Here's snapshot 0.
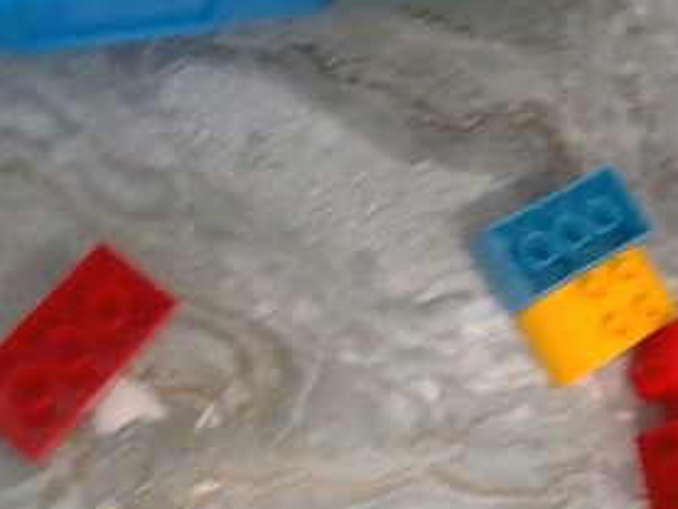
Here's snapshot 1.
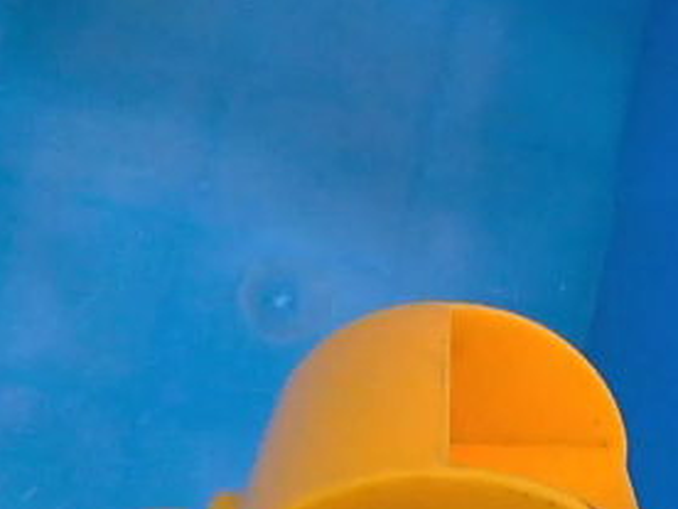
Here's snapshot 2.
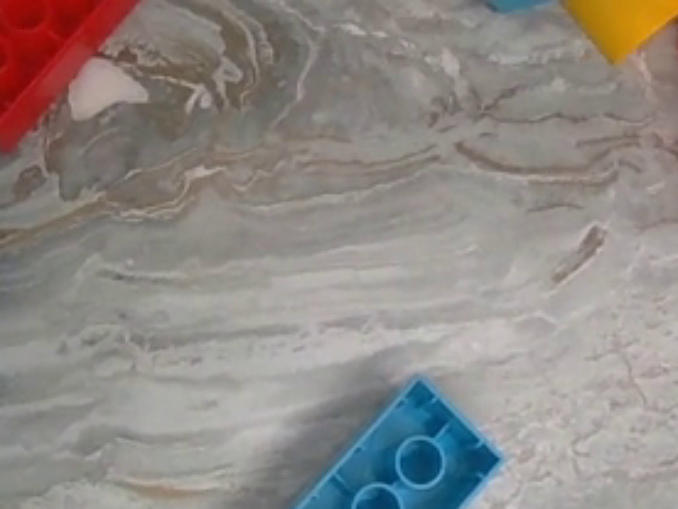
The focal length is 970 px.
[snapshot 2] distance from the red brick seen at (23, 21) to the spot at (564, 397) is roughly 18.2 cm
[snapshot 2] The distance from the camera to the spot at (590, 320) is 28.4 cm.
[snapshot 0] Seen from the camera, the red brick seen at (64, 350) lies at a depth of 30.1 cm.
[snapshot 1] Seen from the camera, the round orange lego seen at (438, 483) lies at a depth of 6.9 cm.
